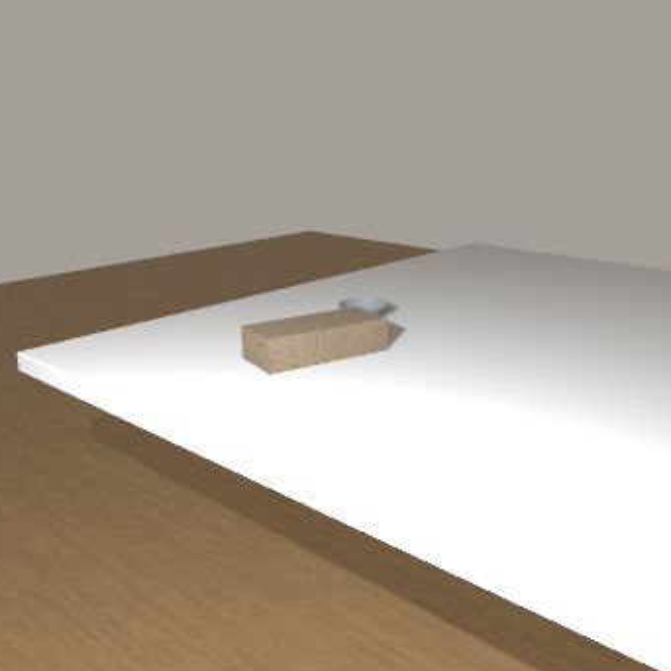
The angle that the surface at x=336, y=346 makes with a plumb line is 0°.
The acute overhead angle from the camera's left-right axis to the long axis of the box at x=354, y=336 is 32°.
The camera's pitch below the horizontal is 17°.
